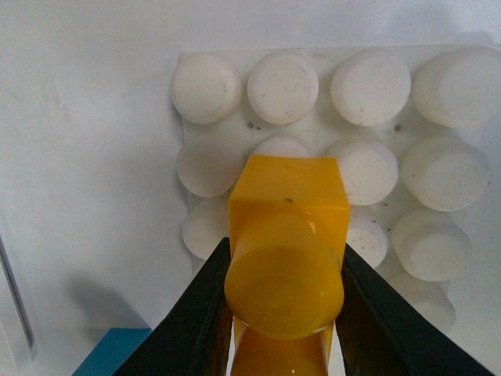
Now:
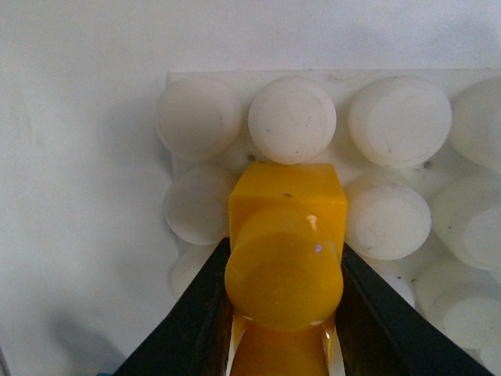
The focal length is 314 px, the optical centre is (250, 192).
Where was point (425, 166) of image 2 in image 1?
[396, 129]
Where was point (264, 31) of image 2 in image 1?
[260, 16]
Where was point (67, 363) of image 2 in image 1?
[86, 319]
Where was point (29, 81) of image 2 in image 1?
[59, 61]
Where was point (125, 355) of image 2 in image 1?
[136, 310]
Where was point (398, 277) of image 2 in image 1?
[373, 221]
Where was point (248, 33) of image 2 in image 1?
[247, 18]
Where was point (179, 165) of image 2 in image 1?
[189, 131]
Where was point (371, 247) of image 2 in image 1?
[349, 193]
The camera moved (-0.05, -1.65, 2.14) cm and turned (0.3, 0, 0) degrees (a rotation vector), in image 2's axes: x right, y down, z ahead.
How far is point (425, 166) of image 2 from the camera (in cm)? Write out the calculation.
Same point in image 1: (396, 129)
Lens distortion: small
Corrected for the turn = (396, 129) rotated by (-0.3, 0, 0) degrees = (396, 131)
Disparity in y = 131 - 166 = -35 px
Pixels from centre = 131 - 192 = -61 px
Depth = (focal length * move down - pixels from centre * move ahead) / disparity = (314 * (-1.65) - (-61) * 2.14) / (-35) = (-518.1 - (-130.54)) / (-35) = -387.56 / (-35) = 11.1 cm
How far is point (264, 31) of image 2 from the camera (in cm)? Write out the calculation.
Same point in image 1: (260, 16)
Lens distortion: small
Corrected for the turn = (260, 16) rotated by (-0.3, 0, 0) degrees = (260, 18)
Disparity in y = 18 - 31 = -13 px
Pixels from centre = 18 - 192 = -174 px
Depth = (focal length * move down - pixels from centre * move ahead) / disparity = (314 * (-1.65) - (-174) * 2.14) / (-13) = (-518.1 - (-372.36)) / (-13) = -145.74 / (-13) = 11.2 cm
